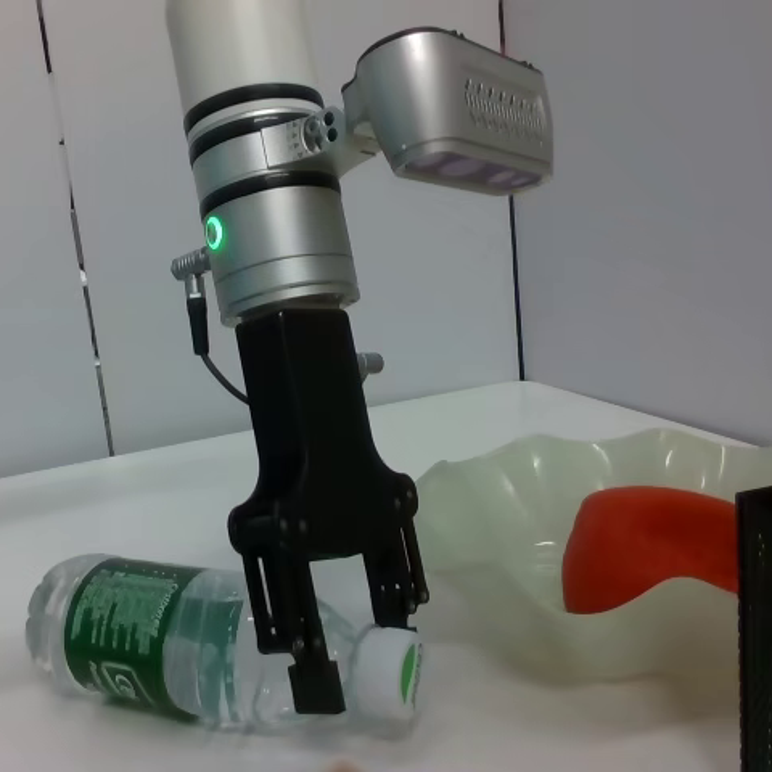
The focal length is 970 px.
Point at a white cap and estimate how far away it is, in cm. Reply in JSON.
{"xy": [388, 658], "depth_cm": 36.8}
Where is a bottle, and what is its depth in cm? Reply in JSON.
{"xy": [156, 636], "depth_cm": 39.4}
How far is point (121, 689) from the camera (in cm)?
40.8
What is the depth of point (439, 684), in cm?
41.8
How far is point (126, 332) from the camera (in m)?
0.869
